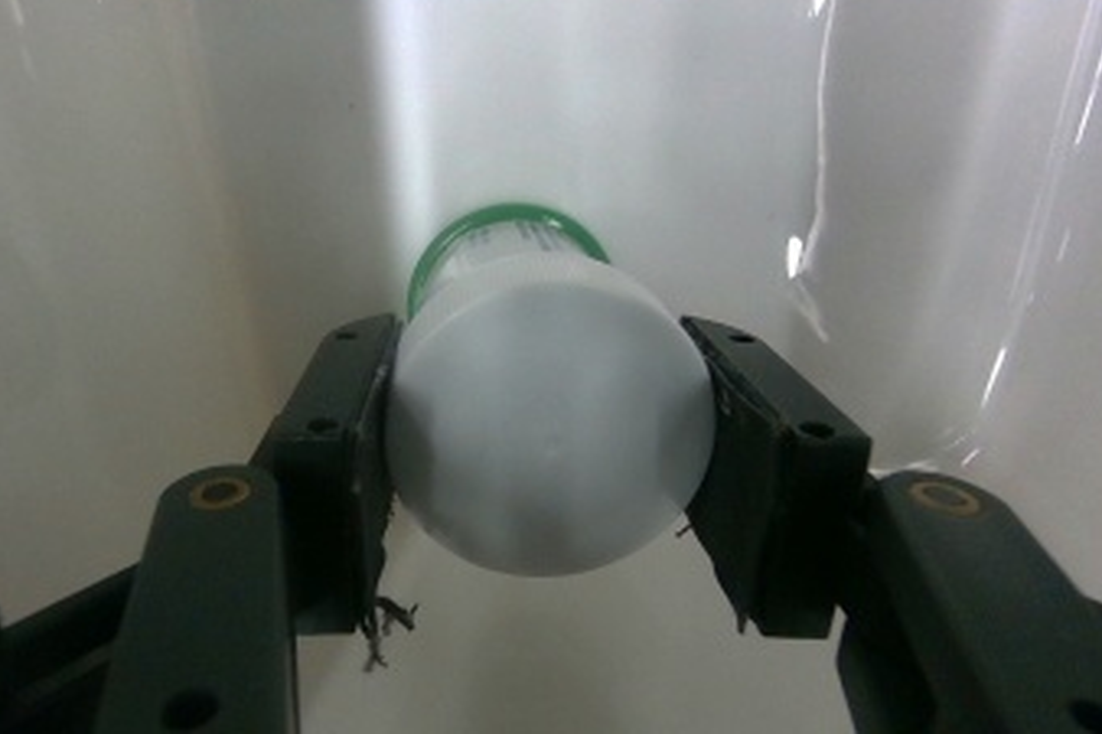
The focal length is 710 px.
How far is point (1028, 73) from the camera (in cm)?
12.3
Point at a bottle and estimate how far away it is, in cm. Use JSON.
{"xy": [549, 415], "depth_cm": 8.3}
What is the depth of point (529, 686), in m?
0.192
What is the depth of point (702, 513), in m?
0.091
